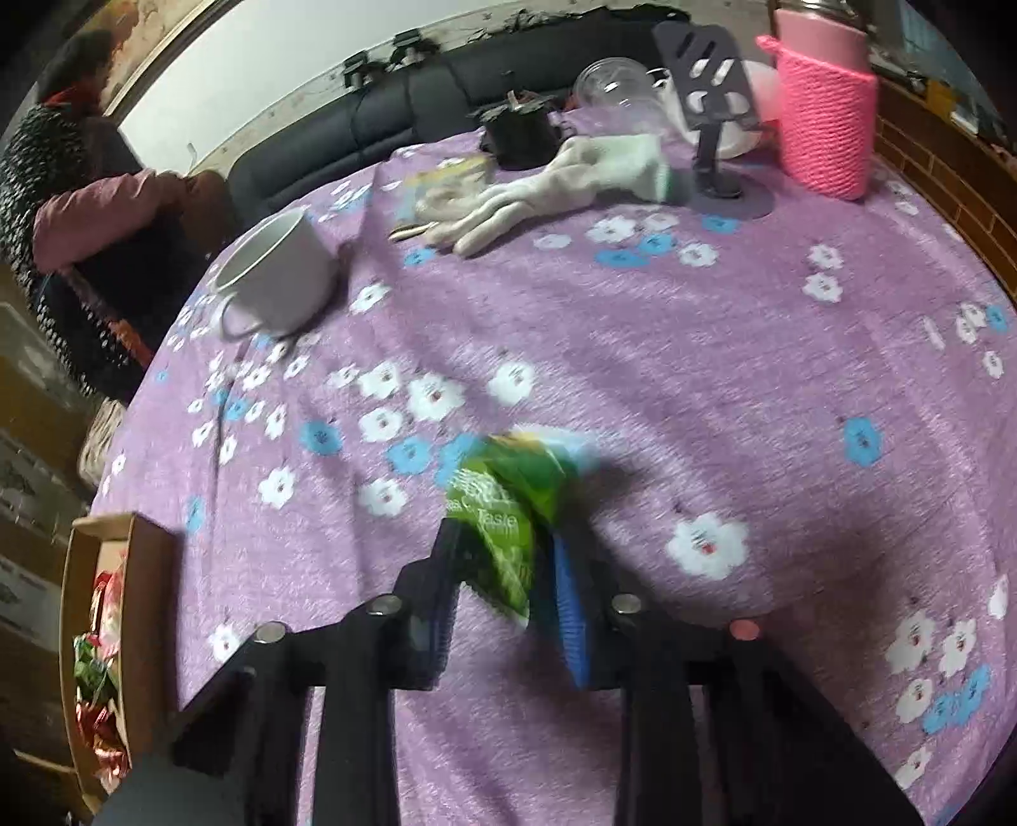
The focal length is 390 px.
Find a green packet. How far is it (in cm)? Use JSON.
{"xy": [510, 483], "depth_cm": 11.6}
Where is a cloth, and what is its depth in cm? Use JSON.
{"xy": [792, 388], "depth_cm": 12.6}
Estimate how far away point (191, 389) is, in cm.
26.1
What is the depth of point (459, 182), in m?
0.27
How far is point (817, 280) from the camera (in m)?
0.15
